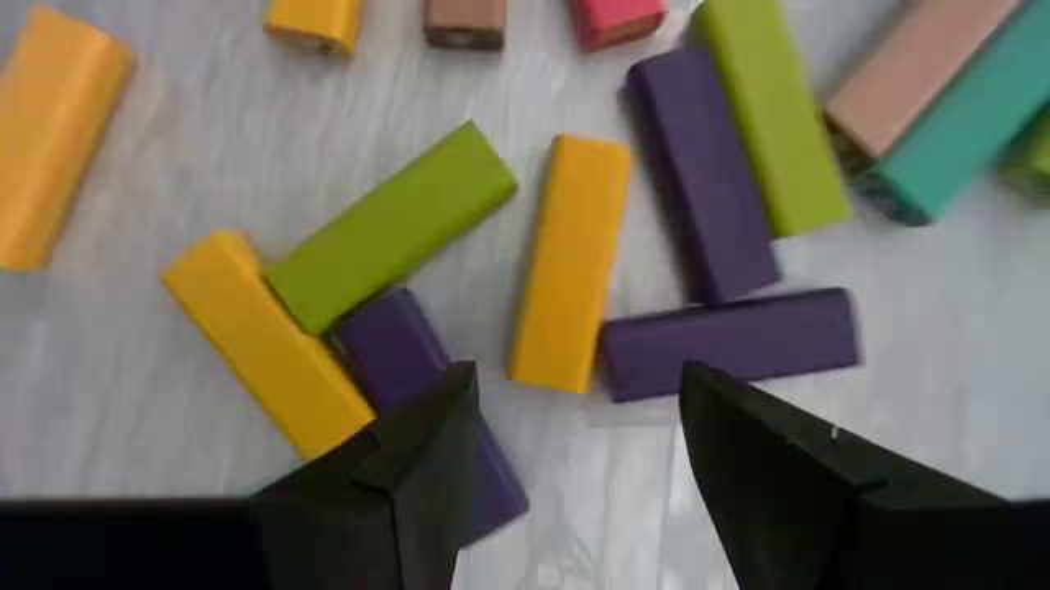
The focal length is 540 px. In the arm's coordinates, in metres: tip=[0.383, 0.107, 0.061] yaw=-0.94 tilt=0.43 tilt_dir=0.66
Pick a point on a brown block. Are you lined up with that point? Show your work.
Brown block: pixel (465, 23)
Going straight down, the gripper lands at: (561, 372)
Gap right in the picture ≈ -0.029 m
Gap up in the picture ≈ 0.101 m
Picture right, in the arm's axes = (cos(yaw), sin(yaw)) = (cos(-0.94), sin(-0.94)) = (0.590, -0.808)
Picture up, in the arm's axes = (-sin(yaw), cos(yaw)) = (0.808, 0.590)
Move = gap right × picture right + gap up × picture up = -0.029 × (0.590, -0.808) + 0.101 × (0.808, 0.590) = (0.064, 0.083) m
Target = tip + move = (0.383, 0.107) + (0.064, 0.083) = (0.447, 0.190) m
Length of the move = √(0.064² + 0.083²) = 0.105 m
Lined up (within 0.02 m)? 0.105 ≥ 0.02, so no
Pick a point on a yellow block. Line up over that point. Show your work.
Yellow block: pixel (292, 377)
Going straight down, the gripper lands at: (561, 372)
Gap right in the picture ≈ -0.077 m
Gap up in the picture ≈ -0.002 m
Picture right, in the arm's axes = (cos(yaw), sin(yaw)) = (cos(-0.94), sin(-0.94)) = (0.590, -0.808)
Picture up, in the arm's axes = (-sin(yaw), cos(yaw)) = (0.808, 0.590)
Move = gap right × picture right + gap up × picture up = -0.077 × (0.590, -0.808) + (-0.002) × (0.808, 0.590) = (-0.047, 0.061) m
Target = tip + move = (0.383, 0.107) + (-0.047, 0.061) = (0.336, 0.168) m
Length of the move = √((-0.047)² + 0.061²) = 0.077 m
Lined up before the move (within 0.02 m)? 0.077 ≥ 0.02, so no
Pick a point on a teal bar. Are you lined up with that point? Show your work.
Teal bar: pixel (913, 182)
Going straight down, the gripper lands at: (561, 372)
Gap right in the picture ≈ 0.104 m
Gap up in the picture ≈ 0.056 m
Picture right, in the arm's axes = (cos(yaw), sin(yaw)) = (cos(-0.94), sin(-0.94)) = (0.590, -0.808)
Picture up, in the arm's axes = (-sin(yaw), cos(yaw)) = (0.808, 0.590)
Move = gap right × picture right + gap up × picture up = 0.104 × (0.590, -0.808) + 0.056 × (0.808, 0.590) = (0.107, -0.051) m
Target = tip + move = (0.383, 0.107) + (0.107, -0.051) = (0.490, 0.056) m
Length of the move = √(0.107² + (-0.051)²) = 0.119 m
Lined up (within 0.02 m)? 0.119 ≥ 0.02, so no
